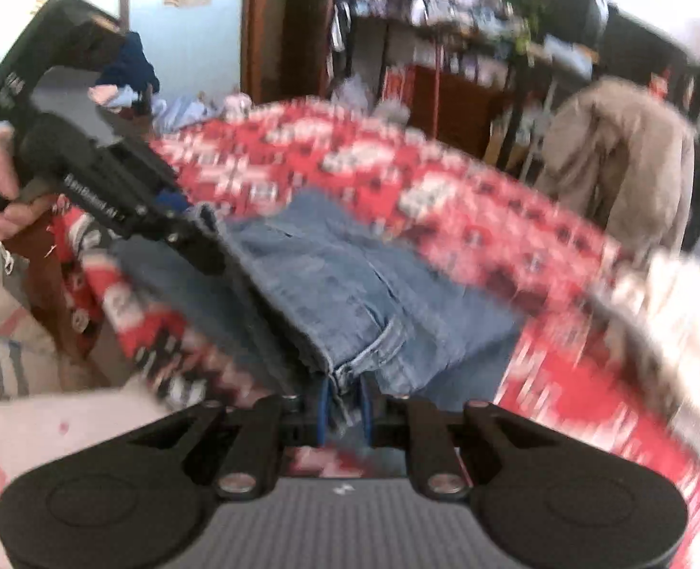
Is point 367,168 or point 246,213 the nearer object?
point 246,213

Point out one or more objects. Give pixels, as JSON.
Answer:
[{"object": "jeans", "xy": [355, 287]}]

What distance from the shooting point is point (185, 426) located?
72mm

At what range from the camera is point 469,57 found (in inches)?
58.80

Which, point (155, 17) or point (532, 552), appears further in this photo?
point (155, 17)

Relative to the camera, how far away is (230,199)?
0.373 m

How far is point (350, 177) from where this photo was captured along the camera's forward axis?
0.441 m

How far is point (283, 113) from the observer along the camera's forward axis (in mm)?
609

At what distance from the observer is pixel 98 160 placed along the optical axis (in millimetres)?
153

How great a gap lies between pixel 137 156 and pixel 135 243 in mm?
115

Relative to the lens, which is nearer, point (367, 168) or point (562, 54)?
point (367, 168)

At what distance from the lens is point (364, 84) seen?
205.9 centimetres

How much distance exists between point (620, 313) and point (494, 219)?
0.202 m

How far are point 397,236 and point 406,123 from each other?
174.6 centimetres

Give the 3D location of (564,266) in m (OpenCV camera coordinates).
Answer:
(0.259, -0.023, 0.372)

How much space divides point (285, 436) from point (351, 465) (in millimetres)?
118

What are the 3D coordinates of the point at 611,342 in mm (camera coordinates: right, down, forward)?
(267, 57, 286)

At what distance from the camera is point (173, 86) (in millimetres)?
1371
